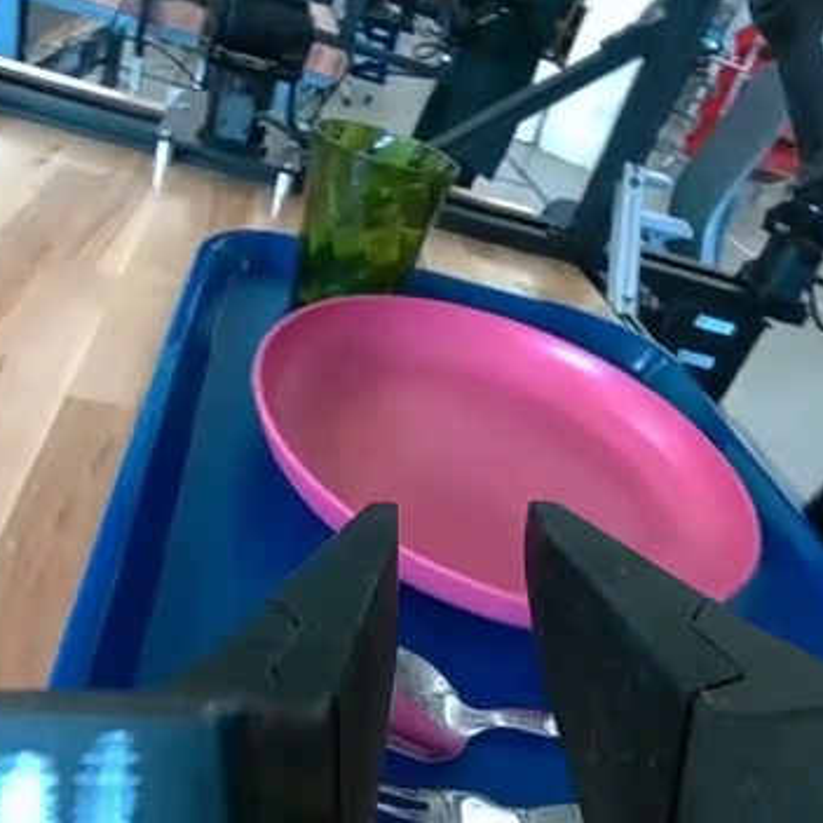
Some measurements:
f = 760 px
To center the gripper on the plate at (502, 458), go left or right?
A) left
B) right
B
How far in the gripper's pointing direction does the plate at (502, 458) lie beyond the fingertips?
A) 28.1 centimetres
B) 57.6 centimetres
A
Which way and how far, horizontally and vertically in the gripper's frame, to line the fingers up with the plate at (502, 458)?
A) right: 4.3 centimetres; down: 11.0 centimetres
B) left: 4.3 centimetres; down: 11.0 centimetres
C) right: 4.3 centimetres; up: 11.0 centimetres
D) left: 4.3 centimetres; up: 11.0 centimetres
A
